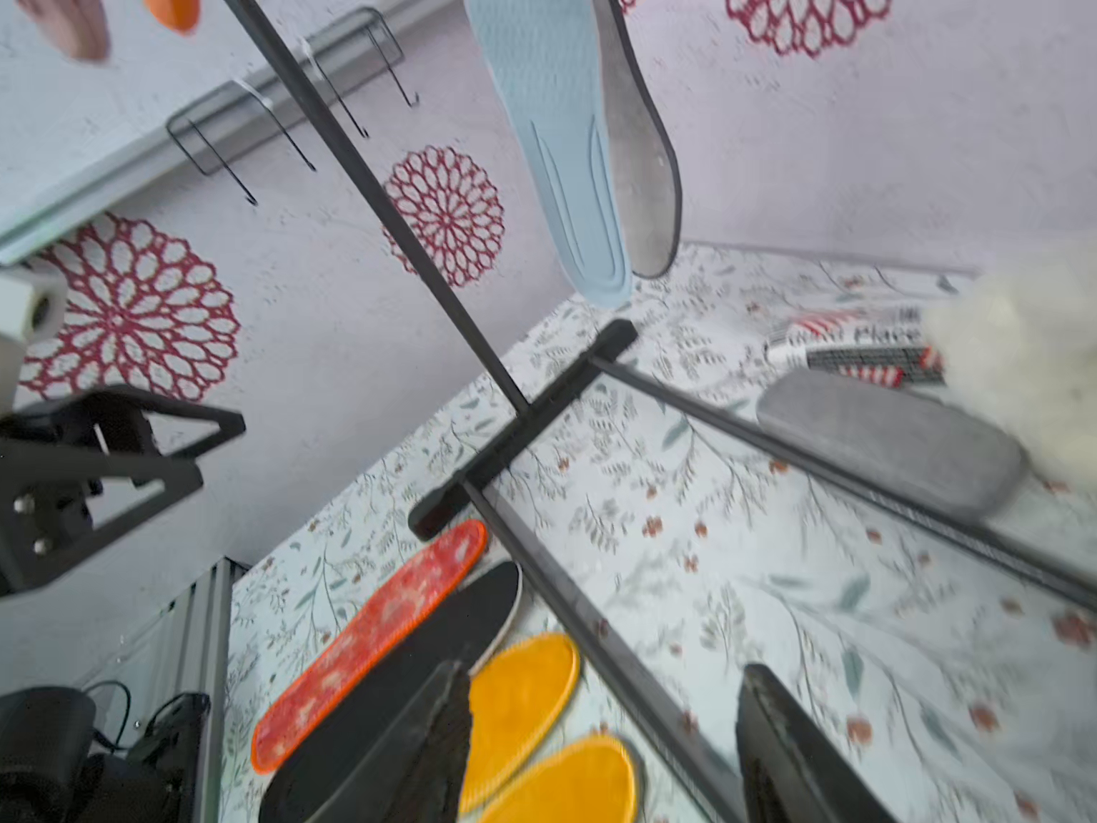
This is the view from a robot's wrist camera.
Q: what depth is the grey pouch seen at (900,439) at
(Unit: metres)
A: 0.292 meters
Q: Looking at the picture, what's the actual width of the grey pouch seen at (900,439), in metres?
A: 0.060 meters
